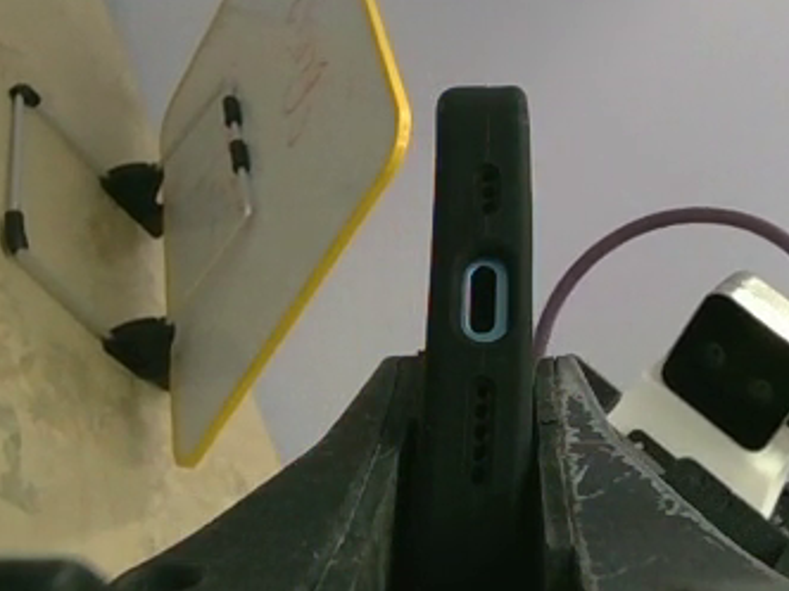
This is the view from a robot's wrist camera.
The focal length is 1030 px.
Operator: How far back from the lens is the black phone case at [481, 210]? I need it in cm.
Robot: 12.0 centimeters.
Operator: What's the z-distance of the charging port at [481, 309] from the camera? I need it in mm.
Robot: 113 millimeters.
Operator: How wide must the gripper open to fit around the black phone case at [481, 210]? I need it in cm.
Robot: 1.1 centimeters.
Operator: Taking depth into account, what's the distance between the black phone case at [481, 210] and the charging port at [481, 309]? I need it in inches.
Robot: 0.5 inches.
